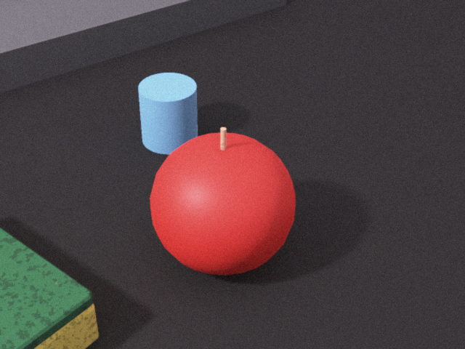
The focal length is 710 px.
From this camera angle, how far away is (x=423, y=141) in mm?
421

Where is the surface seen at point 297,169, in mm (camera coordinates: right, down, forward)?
(36, -3, 397)

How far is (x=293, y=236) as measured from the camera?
35.2 centimetres

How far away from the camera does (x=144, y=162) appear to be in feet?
1.31

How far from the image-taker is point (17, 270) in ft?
0.96

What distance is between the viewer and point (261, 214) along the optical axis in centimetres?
29.6

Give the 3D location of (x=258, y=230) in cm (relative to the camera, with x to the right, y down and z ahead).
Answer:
(1.1, 2.4, 29.7)

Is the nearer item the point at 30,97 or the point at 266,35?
the point at 30,97

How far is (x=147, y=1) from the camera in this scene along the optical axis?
573mm

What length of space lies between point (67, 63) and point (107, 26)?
3.7cm

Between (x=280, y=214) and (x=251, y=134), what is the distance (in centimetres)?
12.8

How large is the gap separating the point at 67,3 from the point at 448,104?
30.7 cm

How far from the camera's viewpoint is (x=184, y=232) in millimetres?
298

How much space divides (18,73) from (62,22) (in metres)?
0.09

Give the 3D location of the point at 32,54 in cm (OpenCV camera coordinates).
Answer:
(-13.0, -7.8, 46.1)

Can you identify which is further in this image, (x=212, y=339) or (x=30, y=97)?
(x=30, y=97)

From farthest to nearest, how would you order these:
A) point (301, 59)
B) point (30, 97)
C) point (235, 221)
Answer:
1. point (301, 59)
2. point (30, 97)
3. point (235, 221)

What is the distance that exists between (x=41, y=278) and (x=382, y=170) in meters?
0.20

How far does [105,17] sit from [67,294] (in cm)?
31.6

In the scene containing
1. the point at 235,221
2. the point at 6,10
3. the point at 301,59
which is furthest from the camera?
the point at 6,10

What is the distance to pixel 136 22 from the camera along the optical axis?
1.633 ft

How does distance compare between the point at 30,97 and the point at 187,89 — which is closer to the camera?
the point at 187,89

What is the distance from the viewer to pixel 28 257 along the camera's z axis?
11.76 inches
